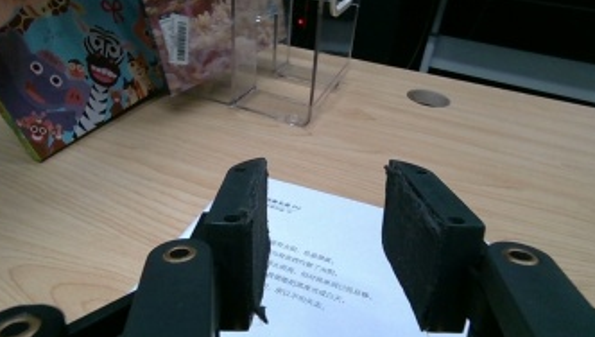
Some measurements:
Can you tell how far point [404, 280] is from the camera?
95 mm
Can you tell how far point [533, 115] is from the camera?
438 mm
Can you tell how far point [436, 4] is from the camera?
1698 mm
